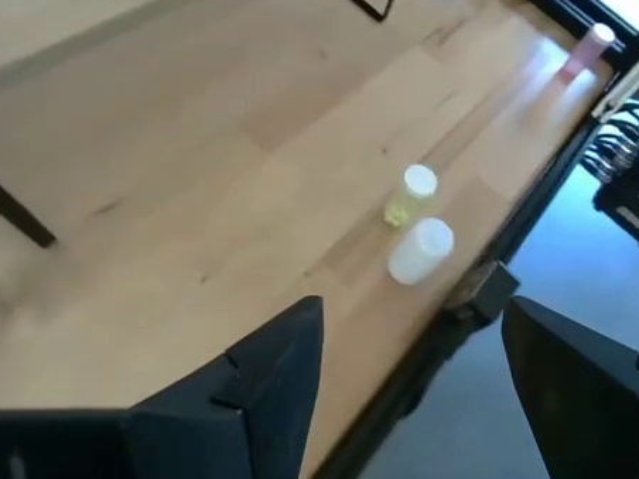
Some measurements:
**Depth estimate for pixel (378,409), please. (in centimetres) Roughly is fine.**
33 centimetres

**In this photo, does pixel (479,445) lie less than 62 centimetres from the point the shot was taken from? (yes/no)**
no

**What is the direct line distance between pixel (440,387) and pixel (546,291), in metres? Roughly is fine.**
0.48 metres

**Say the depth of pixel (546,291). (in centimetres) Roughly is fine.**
134 centimetres

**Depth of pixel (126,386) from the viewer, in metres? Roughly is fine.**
0.31 metres

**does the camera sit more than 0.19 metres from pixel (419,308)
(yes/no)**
yes

